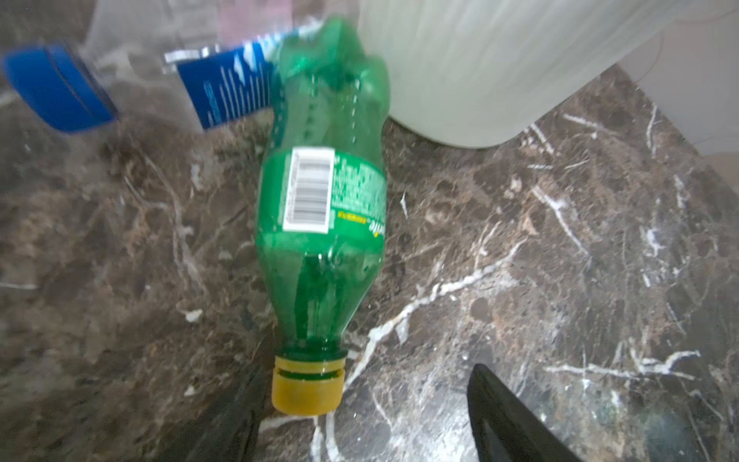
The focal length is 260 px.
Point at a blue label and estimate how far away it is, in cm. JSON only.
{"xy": [227, 79], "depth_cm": 12.6}
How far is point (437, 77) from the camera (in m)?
0.159
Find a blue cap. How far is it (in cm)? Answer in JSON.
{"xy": [70, 114], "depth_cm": 11.0}
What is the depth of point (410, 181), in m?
0.190
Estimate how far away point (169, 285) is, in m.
0.128
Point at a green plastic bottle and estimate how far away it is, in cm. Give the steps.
Pixel: (324, 185)
Edge pixels: (258, 213), (384, 219)
Apparent size = √((384 − 258)² + (219 − 213)²) = 126 px
Physical size ≈ 5.1 cm
Distance = focal length × physical size ÷ apparent size = 260 × 5.1 ÷ 126 = 10.5 cm
